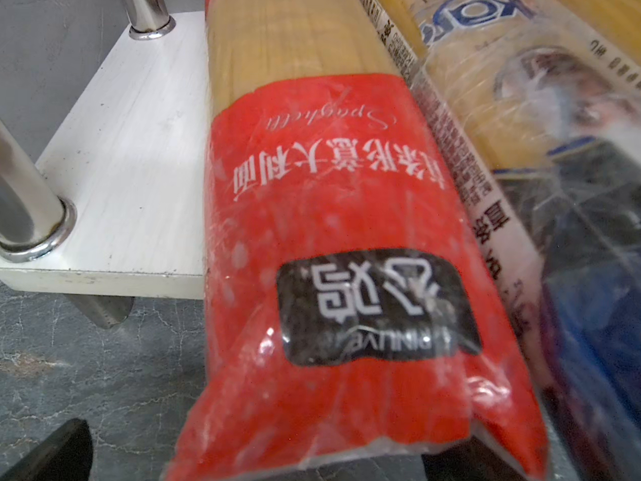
In this photo, of the white board at x=129, y=170 and the surface at x=395, y=265, the more distant one is the white board at x=129, y=170.
Of the surface at x=177, y=420 and the surface at x=285, y=246, the one sitting further away is the surface at x=177, y=420.
Along the camera's viewing axis, the surface at x=145, y=214 is 12.2 cm out.
